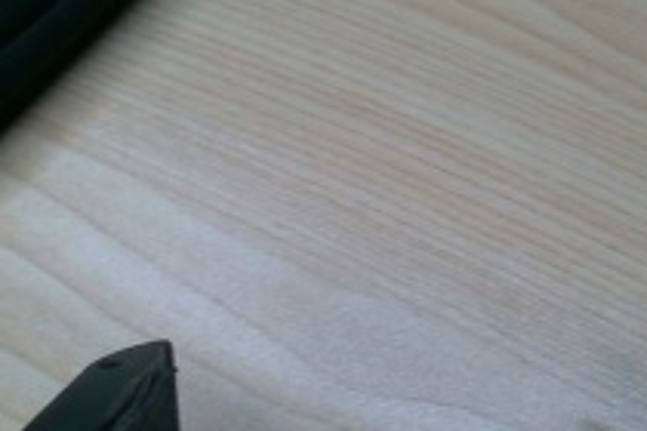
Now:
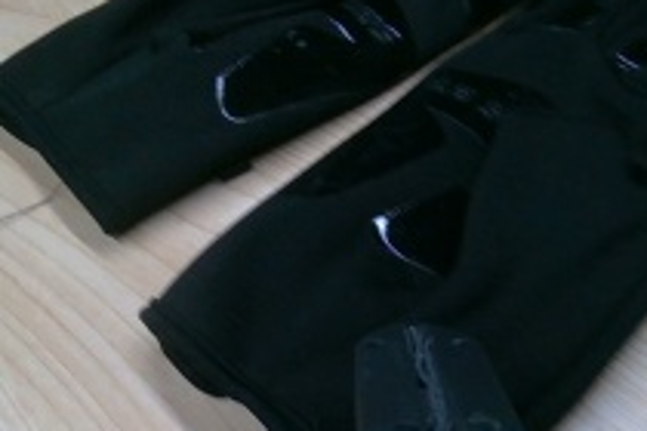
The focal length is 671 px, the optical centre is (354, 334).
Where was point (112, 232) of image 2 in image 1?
out of view
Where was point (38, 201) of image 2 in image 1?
out of view
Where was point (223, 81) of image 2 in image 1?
out of view
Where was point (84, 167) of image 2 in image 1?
out of view
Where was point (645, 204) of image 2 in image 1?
out of view
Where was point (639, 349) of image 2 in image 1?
[105, 61]
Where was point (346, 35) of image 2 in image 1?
out of view
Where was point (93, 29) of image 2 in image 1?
out of view
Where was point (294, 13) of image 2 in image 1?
out of view
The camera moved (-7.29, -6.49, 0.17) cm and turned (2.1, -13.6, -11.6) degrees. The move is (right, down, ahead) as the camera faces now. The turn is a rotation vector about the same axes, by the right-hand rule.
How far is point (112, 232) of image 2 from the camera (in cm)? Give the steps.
In image 1: out of view, so can't triangulate
Depth ~ 18.2 cm
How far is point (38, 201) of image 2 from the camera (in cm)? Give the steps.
In image 1: out of view, so can't triangulate
Depth ~ 19.7 cm
